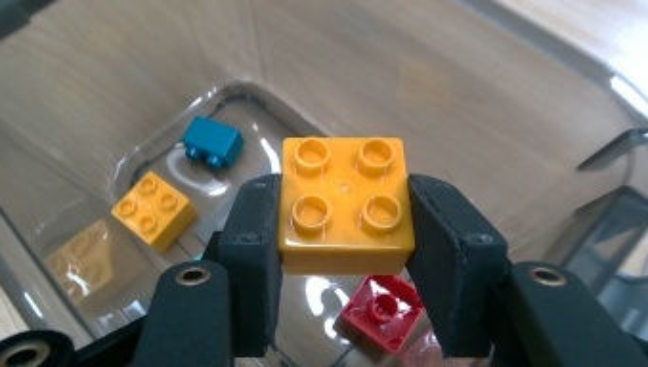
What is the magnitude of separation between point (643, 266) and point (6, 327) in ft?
1.146

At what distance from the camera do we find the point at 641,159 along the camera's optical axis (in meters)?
0.115

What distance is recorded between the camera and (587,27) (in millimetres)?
307

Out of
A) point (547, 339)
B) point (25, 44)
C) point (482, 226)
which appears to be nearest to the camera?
point (547, 339)

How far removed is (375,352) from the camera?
212 mm

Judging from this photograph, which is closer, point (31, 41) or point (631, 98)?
point (631, 98)

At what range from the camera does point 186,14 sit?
0.237 metres

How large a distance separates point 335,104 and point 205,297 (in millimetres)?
214

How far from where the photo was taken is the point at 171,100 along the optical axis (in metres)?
0.275

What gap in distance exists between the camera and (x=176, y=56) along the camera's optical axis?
0.253 meters

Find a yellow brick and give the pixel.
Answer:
[346, 205]

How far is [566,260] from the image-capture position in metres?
0.108

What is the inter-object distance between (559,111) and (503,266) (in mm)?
89

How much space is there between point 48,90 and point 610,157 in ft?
0.796

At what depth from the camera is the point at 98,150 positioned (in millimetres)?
255

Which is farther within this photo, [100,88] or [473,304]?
[100,88]

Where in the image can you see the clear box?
[518,69]

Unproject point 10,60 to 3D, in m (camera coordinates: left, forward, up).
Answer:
(0.143, 0.183, 0.056)

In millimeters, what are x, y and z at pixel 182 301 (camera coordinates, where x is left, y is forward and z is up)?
(21, 60, -17)
